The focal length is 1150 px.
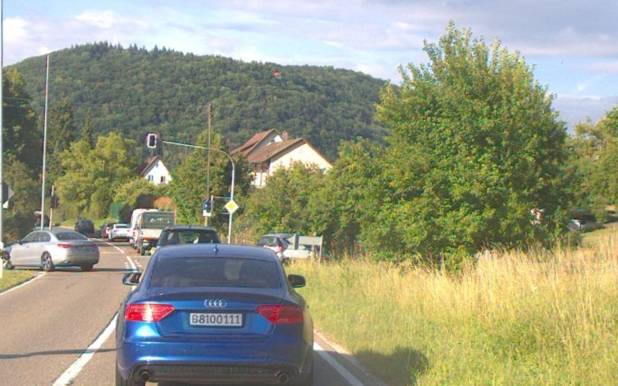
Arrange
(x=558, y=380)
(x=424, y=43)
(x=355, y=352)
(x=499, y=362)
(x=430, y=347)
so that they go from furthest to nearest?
(x=424, y=43) > (x=355, y=352) > (x=430, y=347) > (x=499, y=362) > (x=558, y=380)

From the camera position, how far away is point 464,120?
96.4ft

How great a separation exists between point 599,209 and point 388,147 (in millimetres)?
51366

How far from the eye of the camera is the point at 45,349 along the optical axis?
14.6 m

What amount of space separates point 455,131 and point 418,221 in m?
2.41

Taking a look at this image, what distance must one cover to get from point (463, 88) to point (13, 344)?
1786 cm

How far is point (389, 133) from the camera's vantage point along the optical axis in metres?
31.8

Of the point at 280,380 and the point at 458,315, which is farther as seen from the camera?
the point at 458,315

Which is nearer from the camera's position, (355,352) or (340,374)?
(340,374)

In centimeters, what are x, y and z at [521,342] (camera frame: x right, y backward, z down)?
(264, -1454, 178)

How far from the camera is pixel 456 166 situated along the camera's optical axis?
97.0ft

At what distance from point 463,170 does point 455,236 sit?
1.76 meters

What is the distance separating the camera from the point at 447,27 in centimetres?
3170

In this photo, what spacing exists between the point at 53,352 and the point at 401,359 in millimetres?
4330

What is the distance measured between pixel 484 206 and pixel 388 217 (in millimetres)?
2618

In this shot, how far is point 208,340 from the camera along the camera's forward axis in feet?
31.5

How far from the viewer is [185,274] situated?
982cm

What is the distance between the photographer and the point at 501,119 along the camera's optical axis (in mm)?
29787

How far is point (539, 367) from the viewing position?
11.9 meters

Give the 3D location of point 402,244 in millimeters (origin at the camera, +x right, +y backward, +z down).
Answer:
(2460, -30653, 1299)

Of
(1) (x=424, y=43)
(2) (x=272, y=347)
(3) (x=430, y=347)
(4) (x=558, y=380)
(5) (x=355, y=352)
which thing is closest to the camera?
(2) (x=272, y=347)

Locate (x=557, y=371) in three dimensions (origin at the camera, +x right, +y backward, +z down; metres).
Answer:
(2.42, -11.39, 1.66)

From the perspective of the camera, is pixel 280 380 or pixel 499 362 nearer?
pixel 280 380
